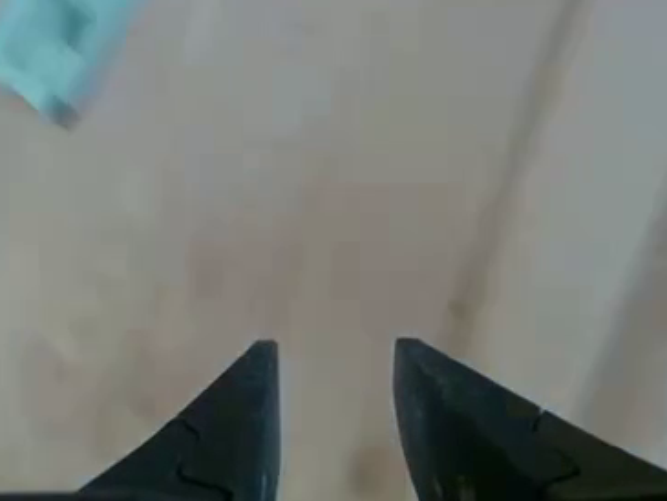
Is it pixel (26, 262) or pixel (483, 485) that's farther from the camera?
Pixel (26, 262) is further.
Looking at this photo, what's the depth of pixel (625, 125) in cm?
About 17.4 centimeters from the camera.
Which is farther out, pixel (572, 470) or pixel (338, 322)?
My answer is pixel (338, 322).
What is the Euclidean distance between pixel (625, 125) and pixel (434, 315) in cm?
Just about 7.6 centimeters.
distance camera pixel (434, 315)
I need it in cm.
That's 17.8 centimeters.
